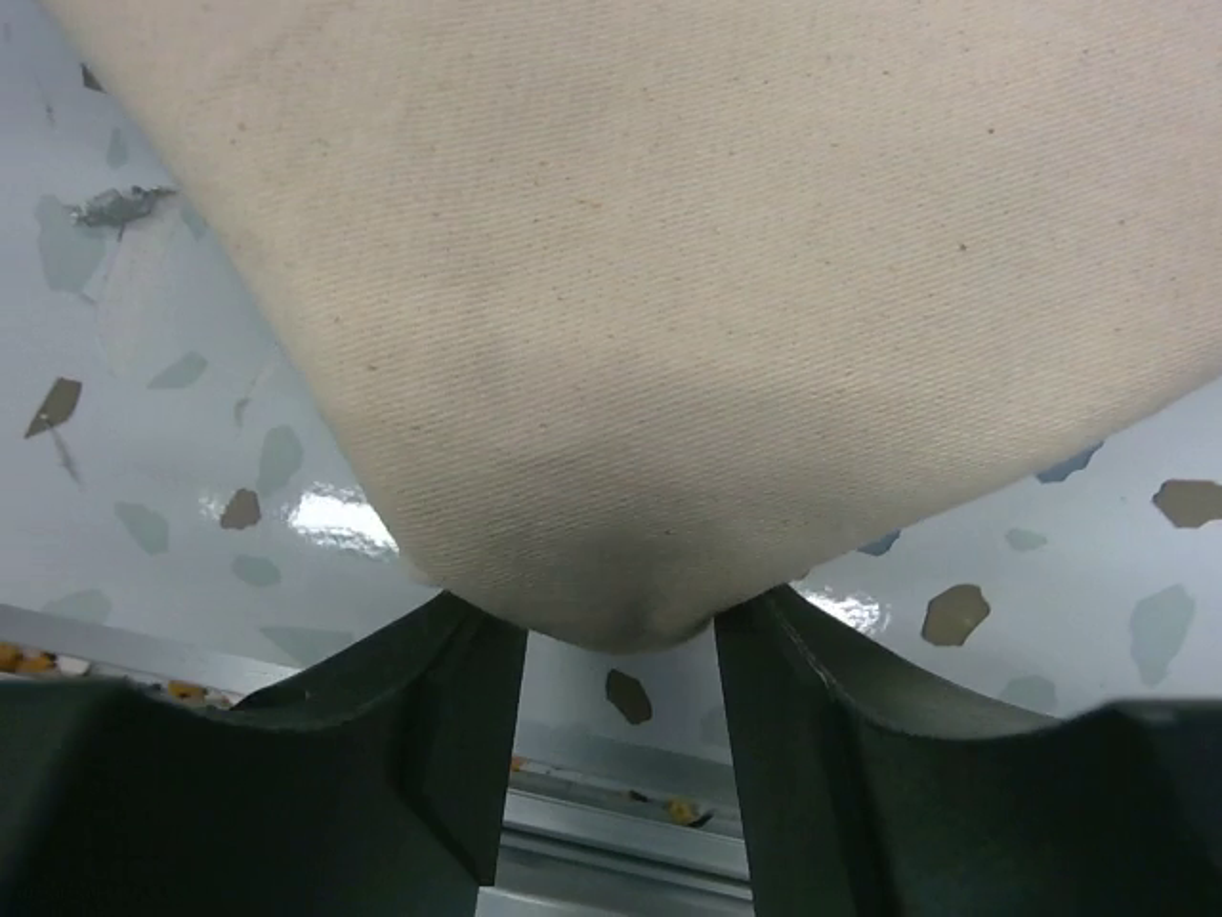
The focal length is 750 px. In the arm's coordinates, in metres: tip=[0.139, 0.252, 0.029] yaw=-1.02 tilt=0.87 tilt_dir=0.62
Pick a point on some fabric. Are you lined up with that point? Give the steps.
Fabric: pixel (663, 300)
Going straight down, the gripper lands at: (619, 560)
Offset right in the image ~ 0.010 m
Offset up in the image ~ 0.041 m
Image right, in the arm's axes = (cos(yaw), sin(yaw)) = (cos(-1.02), sin(-1.02)) = (0.523, -0.852)
Image up, in the arm's axes = (-sin(yaw), cos(yaw)) = (0.852, 0.523)
Move = offset right * image right + offset up * image up = 0.010 * (0.523, -0.852) + 0.041 * (0.852, 0.523) = (0.040, 0.013) m
New position = tip + move = (0.139, 0.252) + (0.040, 0.013) = (0.179, 0.265) m
Distance to move = sqrt(0.040**2 + 0.013**2) = 0.042 m
Lined up (within 0.02 m)? 0.042 >= 0.02, so no
